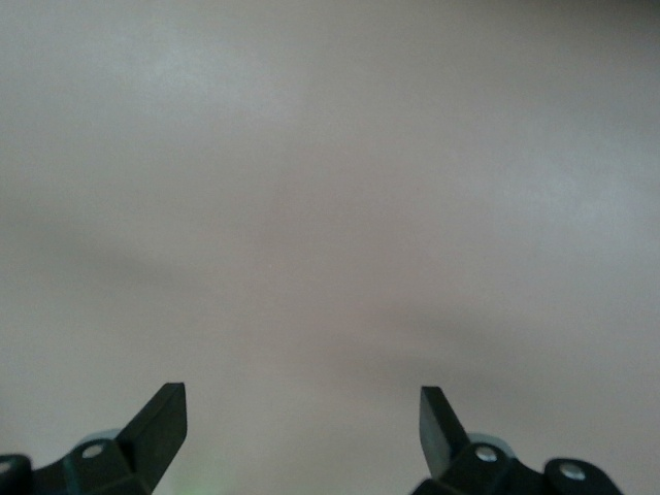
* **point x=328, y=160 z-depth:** 51.5 centimetres
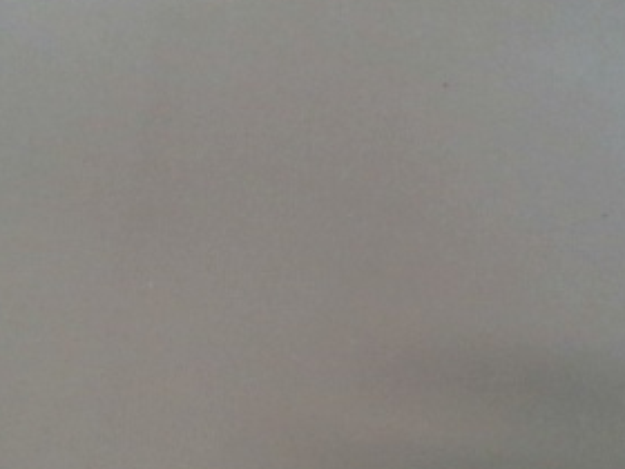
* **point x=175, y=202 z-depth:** 53.7 centimetres
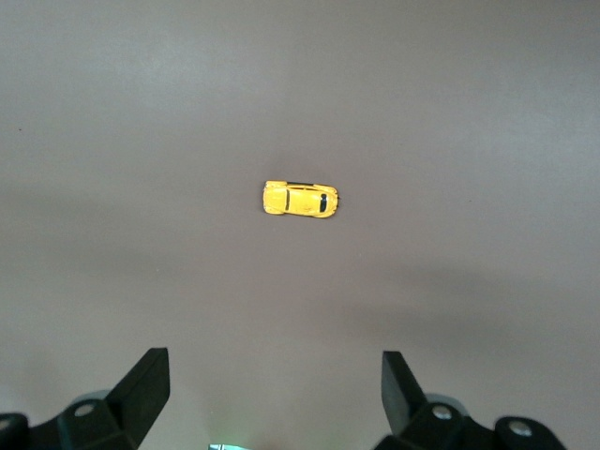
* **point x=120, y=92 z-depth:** 51.6 centimetres
